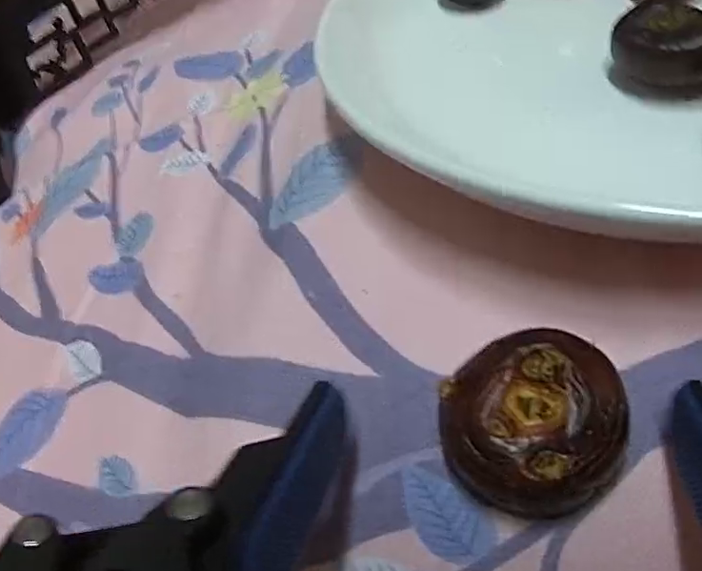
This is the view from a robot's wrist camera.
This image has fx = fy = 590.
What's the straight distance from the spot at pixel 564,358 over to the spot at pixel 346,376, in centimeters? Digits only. 6.0
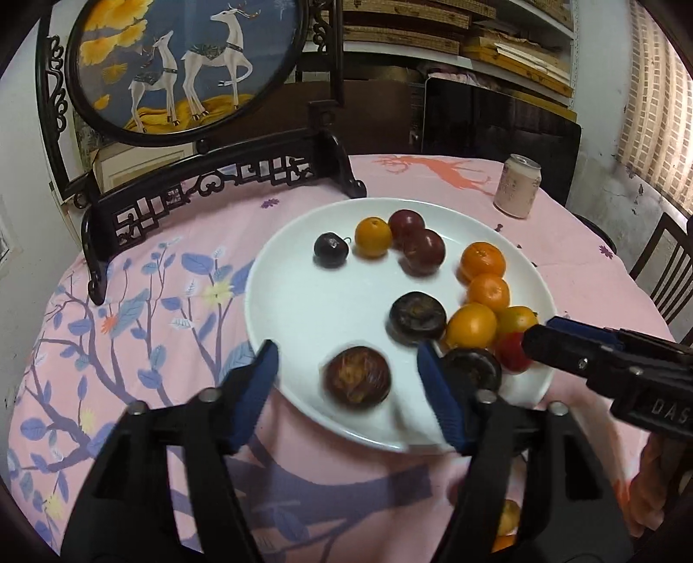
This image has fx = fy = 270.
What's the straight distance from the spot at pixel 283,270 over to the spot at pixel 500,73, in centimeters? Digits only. 133.3
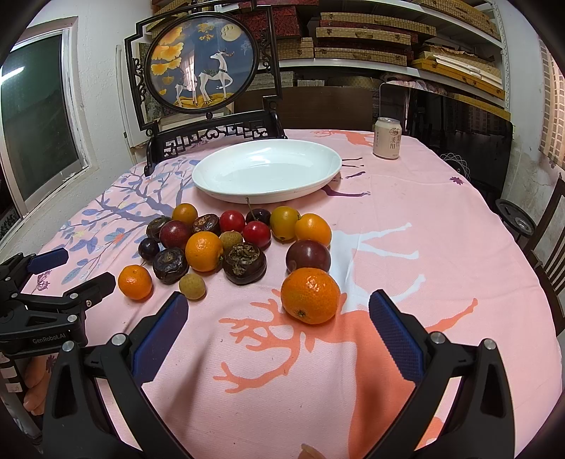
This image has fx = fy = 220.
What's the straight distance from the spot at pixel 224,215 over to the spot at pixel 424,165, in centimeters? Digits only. 43.9
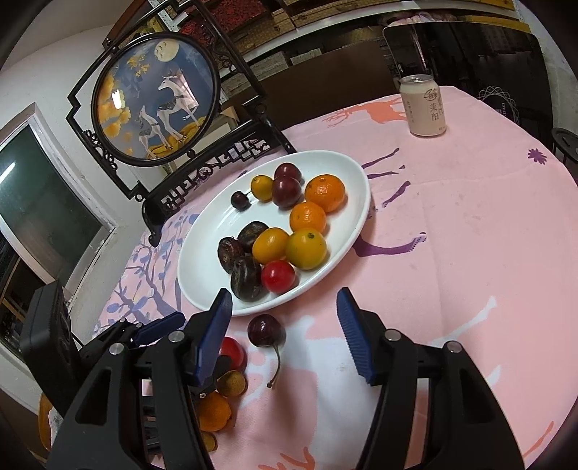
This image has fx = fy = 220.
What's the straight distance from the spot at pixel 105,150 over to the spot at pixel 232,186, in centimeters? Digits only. 35.7
